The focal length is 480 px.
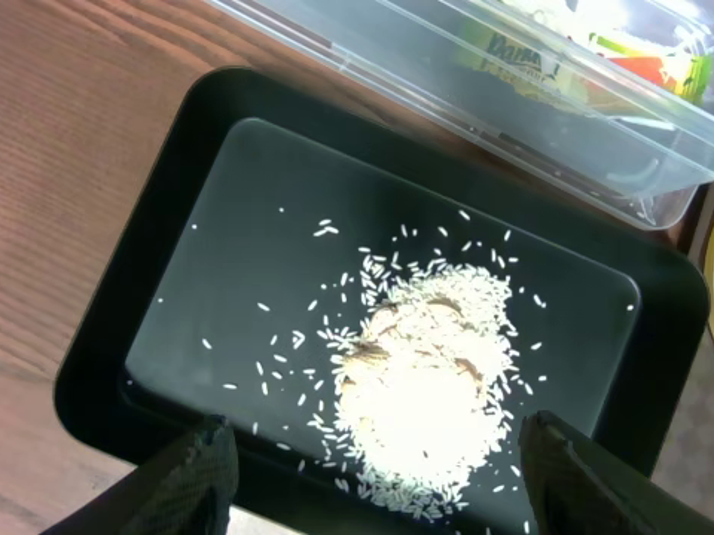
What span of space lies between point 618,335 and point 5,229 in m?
0.34

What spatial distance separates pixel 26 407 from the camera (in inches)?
10.08

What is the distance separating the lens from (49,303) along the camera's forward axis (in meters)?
0.26

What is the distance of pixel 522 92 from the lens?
221mm

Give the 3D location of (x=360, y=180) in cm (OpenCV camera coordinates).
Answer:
(0.2, -4.7, 26.4)

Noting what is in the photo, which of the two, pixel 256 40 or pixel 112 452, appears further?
pixel 256 40

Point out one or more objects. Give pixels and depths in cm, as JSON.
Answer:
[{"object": "black tray", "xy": [119, 342], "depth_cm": 25.5}]

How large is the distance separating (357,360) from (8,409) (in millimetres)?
184

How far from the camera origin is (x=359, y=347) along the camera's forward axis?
256mm

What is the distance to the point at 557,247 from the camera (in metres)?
0.26

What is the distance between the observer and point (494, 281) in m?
0.26

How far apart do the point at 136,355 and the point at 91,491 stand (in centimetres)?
7.3

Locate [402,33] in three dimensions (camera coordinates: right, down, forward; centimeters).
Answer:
(2.1, -10.9, 22.4)

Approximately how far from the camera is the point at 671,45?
0.26 metres

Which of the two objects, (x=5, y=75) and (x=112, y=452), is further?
(x=5, y=75)

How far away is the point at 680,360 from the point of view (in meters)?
0.24

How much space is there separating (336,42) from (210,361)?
0.18 metres
